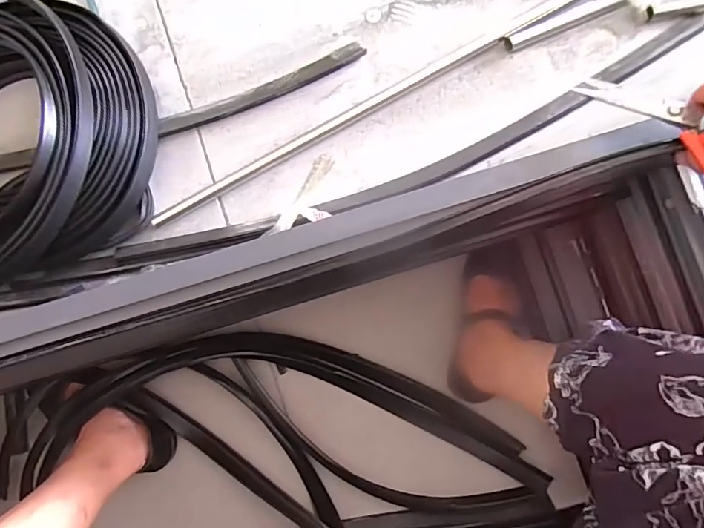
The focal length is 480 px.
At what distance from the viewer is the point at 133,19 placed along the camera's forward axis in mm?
770

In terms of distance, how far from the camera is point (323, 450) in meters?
0.733

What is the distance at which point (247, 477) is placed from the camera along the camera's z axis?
2.327ft

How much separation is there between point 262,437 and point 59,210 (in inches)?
17.73

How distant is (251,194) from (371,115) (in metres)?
0.231

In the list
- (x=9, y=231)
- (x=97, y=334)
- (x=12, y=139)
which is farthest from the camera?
(x=12, y=139)

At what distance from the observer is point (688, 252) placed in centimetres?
50.2

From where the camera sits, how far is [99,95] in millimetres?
703

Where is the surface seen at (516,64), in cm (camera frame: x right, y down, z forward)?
(25.0, -31.2, 82.4)

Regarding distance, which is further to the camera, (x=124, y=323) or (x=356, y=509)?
(x=356, y=509)

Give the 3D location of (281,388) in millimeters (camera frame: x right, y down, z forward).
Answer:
(-113, 193, 729)

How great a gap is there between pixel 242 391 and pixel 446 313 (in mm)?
343

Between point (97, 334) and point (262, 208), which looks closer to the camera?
point (97, 334)

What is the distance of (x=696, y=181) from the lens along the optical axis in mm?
490

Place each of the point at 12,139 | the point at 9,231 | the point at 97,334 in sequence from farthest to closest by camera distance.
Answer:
the point at 12,139 > the point at 9,231 > the point at 97,334

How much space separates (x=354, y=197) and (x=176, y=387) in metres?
0.397

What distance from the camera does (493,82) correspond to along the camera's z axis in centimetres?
81.7

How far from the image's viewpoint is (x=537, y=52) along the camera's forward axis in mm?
832

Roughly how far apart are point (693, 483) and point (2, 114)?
963 millimetres

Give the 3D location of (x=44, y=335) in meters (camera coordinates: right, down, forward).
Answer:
(-0.302, 0.070, 0.433)

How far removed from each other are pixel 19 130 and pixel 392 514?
0.857 m

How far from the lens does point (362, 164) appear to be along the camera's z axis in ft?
2.548

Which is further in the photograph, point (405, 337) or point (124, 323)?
point (405, 337)
